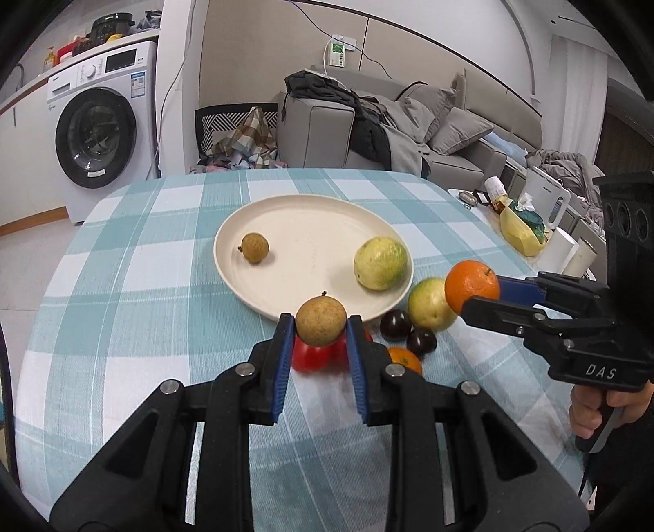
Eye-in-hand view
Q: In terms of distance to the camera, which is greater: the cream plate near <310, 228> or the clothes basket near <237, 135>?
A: The farther one is the clothes basket.
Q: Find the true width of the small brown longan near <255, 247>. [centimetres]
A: It measures about 2.9 centimetres.
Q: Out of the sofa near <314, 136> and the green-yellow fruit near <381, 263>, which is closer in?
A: The green-yellow fruit is in front.
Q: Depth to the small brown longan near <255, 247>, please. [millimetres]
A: 228 millimetres.
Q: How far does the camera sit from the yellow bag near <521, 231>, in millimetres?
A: Roughly 506 millimetres.
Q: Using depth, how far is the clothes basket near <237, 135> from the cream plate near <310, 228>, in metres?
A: About 1.279 metres.
